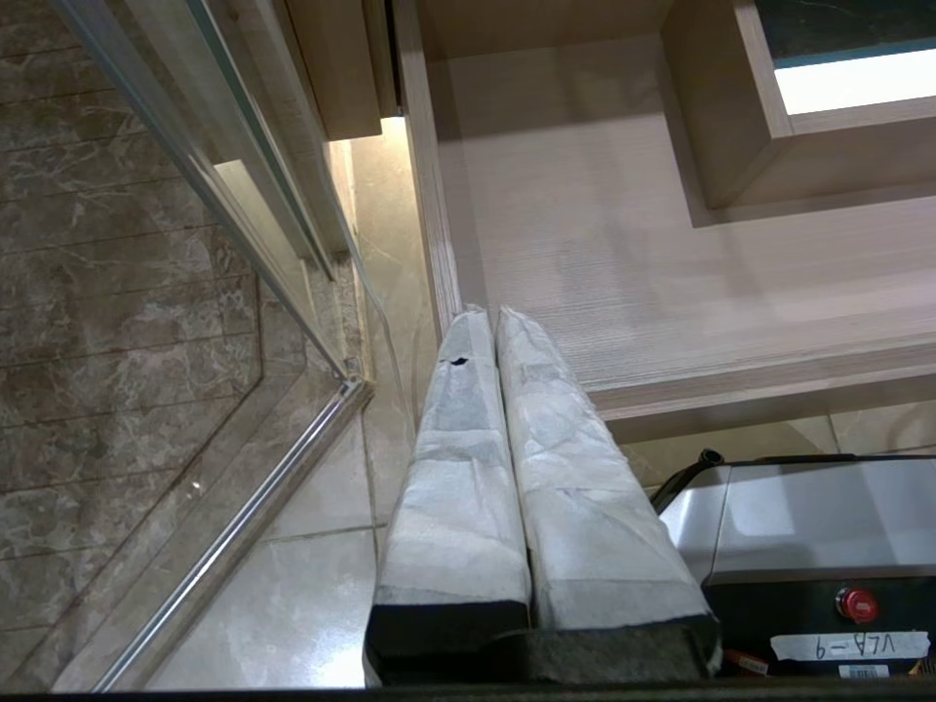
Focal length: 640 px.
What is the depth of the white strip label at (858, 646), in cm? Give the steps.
Physical size ≈ 12.8 cm
Edge pixels: (772, 648), (929, 645)
Apparent size = √((929 − 772)² + (648 − 645)²) = 157 px
Distance from the camera = focal length × physical size ÷ apparent size = 640 × 12.8 ÷ 157 = 52.2 cm
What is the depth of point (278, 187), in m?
0.59
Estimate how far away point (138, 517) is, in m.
0.76
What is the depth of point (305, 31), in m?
0.53
